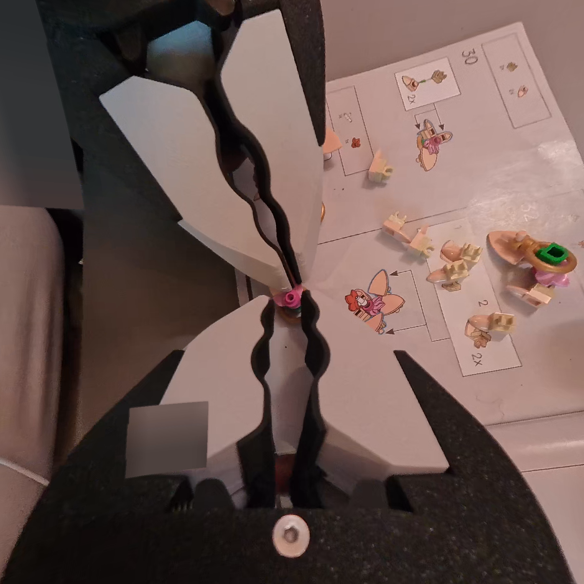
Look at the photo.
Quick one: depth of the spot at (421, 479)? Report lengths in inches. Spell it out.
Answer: two inches
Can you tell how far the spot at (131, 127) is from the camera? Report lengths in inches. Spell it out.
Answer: four inches
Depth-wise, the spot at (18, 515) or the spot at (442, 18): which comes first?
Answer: the spot at (18, 515)
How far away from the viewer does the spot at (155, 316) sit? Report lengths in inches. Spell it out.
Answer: seven inches
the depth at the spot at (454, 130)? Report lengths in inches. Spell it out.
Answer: seven inches
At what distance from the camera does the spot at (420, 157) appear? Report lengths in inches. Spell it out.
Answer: seven inches
